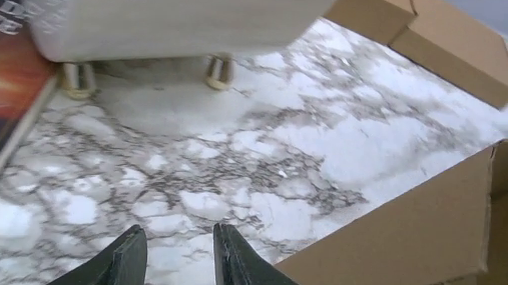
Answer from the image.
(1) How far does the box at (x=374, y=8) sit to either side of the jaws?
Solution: right 22.1 cm
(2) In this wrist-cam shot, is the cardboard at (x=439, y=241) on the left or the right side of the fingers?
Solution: right
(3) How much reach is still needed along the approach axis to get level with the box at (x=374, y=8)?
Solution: roughly 37.9 cm
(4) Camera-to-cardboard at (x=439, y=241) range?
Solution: roughly 13.1 cm
